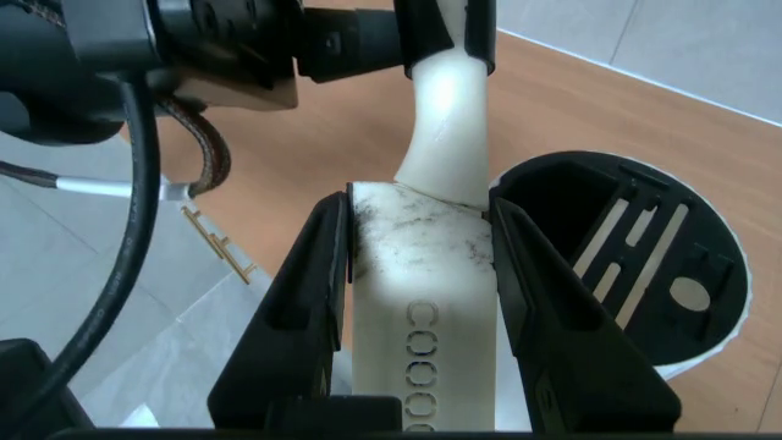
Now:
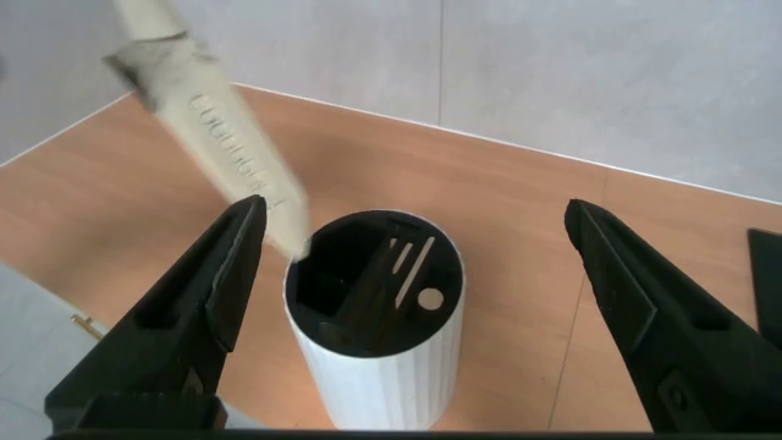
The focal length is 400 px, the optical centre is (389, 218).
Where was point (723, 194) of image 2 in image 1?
out of view
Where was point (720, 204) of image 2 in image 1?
out of view
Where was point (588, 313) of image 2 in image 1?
out of view
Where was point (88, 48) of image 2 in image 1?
out of view
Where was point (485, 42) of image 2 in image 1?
out of view
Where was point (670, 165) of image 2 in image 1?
out of view
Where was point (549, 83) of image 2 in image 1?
out of view
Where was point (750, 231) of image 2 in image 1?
out of view
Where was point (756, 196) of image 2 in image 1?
out of view
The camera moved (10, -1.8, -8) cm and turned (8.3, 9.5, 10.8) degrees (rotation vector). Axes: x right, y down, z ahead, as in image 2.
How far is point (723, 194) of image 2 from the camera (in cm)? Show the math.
Same point in image 1: out of view, so can't triangulate
Depth ~ 59.0 cm
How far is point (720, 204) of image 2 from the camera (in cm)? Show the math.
Same point in image 1: out of view, so can't triangulate
Depth ~ 58.6 cm
